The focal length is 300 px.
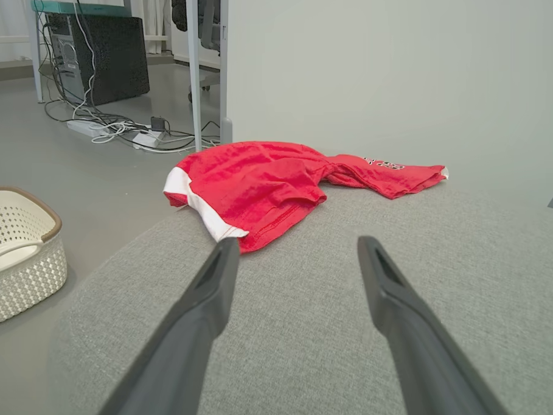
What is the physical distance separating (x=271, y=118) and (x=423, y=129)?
0.459m

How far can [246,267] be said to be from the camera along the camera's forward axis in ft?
0.858

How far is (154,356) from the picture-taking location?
0.219 ft

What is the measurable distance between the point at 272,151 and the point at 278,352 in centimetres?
28.9

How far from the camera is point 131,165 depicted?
1.470m

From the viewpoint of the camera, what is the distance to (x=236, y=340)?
0.204m

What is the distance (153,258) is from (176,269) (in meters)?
0.029

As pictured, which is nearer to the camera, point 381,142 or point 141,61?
point 381,142

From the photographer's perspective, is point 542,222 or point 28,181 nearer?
point 542,222

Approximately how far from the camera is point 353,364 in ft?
0.624

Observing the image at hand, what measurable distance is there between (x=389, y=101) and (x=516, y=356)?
0.692 meters

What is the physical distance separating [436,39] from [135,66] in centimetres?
203.5

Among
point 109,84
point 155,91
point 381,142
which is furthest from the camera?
point 155,91

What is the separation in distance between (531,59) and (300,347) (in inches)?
29.87

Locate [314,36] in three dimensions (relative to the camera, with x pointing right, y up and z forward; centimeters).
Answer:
(9.9, 45.3, 77.7)

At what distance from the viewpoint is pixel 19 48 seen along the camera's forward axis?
2310 millimetres

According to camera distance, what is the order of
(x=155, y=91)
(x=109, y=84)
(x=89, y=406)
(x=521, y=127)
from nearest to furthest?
(x=89, y=406) < (x=521, y=127) < (x=109, y=84) < (x=155, y=91)

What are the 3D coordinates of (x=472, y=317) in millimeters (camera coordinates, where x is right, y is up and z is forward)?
(151, -85, 219)

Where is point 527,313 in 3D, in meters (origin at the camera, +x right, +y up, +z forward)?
(0.201, -0.086, 0.221)

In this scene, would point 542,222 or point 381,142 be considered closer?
point 542,222

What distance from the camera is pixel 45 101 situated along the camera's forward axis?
2078 millimetres

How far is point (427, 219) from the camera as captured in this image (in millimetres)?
330

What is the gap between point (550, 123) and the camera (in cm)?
60.2
